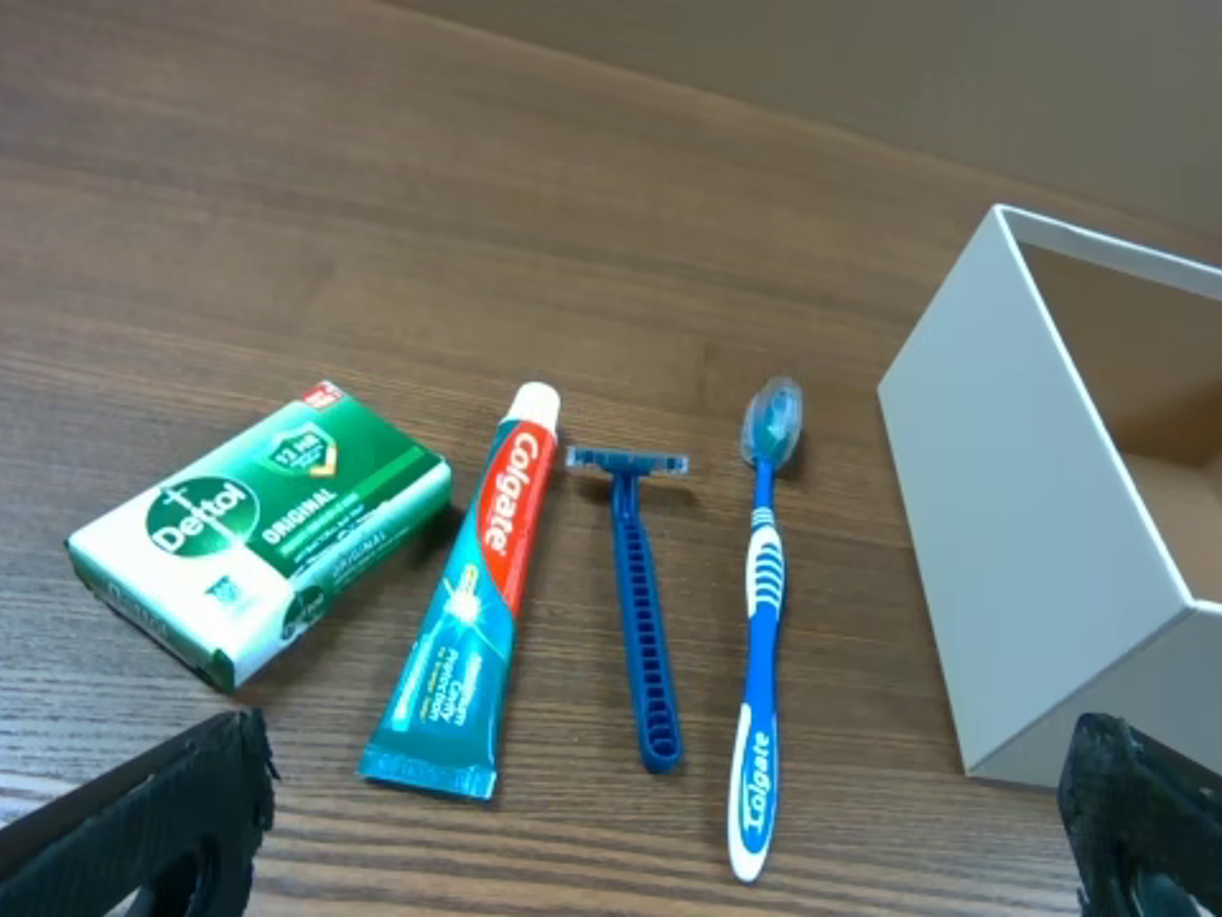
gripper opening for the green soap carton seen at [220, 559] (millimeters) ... 54
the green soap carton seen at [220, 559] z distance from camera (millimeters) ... 214
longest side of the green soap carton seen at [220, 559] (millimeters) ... 86
